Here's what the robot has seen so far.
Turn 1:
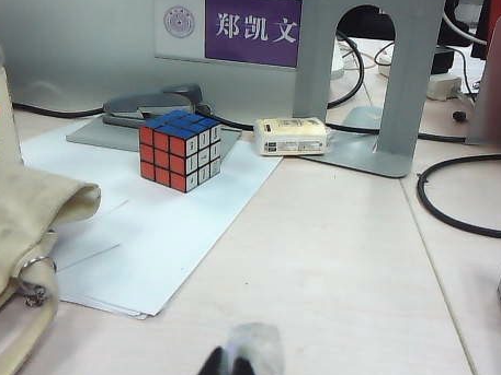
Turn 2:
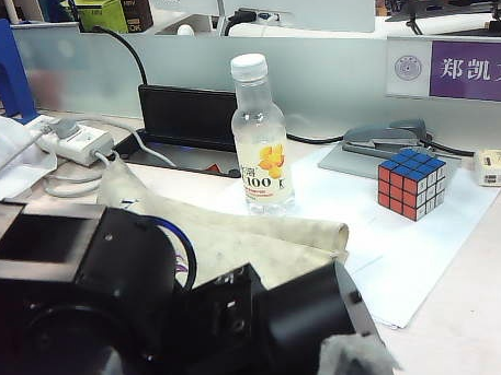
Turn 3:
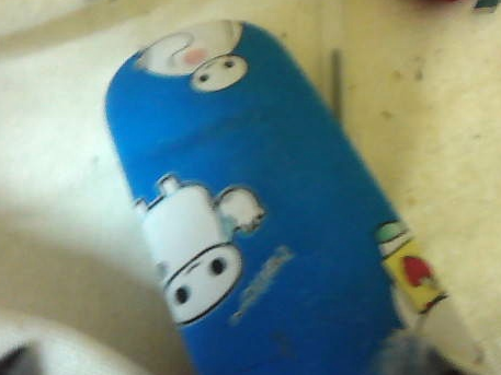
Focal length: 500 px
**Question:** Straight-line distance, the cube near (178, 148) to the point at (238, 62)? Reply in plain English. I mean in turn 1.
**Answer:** Approximately 181 millimetres.

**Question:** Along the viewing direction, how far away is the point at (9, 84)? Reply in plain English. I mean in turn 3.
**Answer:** 166 millimetres.

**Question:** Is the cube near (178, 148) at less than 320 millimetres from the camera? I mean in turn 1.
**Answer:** no

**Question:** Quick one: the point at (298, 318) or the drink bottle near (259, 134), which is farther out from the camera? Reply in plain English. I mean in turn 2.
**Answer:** It's the drink bottle near (259, 134).

